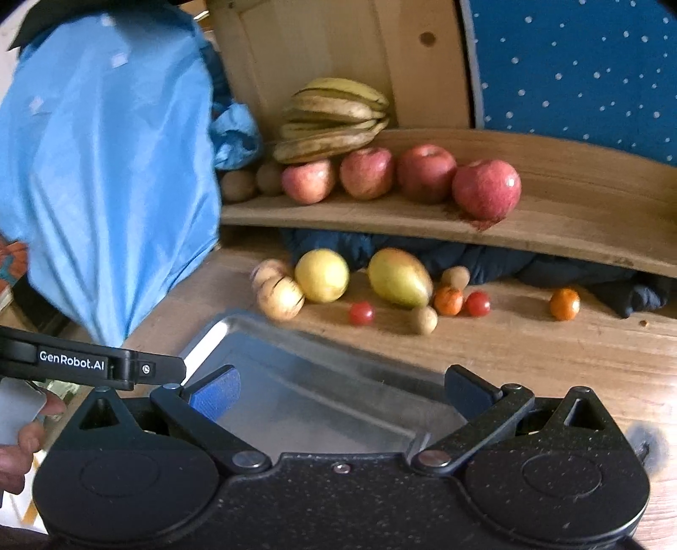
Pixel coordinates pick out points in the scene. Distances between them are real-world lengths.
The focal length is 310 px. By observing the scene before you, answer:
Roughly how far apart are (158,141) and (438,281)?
0.427 meters

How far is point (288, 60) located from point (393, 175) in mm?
232

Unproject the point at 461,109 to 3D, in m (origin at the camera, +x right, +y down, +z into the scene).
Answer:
(0.139, -0.211, 0.306)

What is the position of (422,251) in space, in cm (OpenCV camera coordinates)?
(8.7, -4.3, 33.4)

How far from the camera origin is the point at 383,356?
0.842 feet

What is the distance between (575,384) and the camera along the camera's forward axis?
0.203 metres

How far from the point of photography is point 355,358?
264 mm

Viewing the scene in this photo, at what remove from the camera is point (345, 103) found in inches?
12.24

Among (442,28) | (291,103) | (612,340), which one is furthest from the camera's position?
(291,103)

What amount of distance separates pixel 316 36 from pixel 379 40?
0.290 feet

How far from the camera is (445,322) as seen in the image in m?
0.292

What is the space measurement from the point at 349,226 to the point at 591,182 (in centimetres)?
29.8

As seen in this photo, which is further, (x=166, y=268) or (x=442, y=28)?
(x=166, y=268)

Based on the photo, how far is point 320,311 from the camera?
13.24 inches

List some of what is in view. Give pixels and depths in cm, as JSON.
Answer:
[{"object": "raised wooden shelf", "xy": [381, 220], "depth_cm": 32.7}, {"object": "wooden table", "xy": [550, 351], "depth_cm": 23.6}, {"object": "yellow lemon", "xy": [323, 275], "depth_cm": 31.8}, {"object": "yellow-green mango", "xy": [400, 277], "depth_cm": 29.4}]

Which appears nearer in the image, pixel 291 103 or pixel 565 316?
pixel 565 316

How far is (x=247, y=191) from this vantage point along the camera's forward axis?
43.4 centimetres

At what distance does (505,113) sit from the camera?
28.3 centimetres
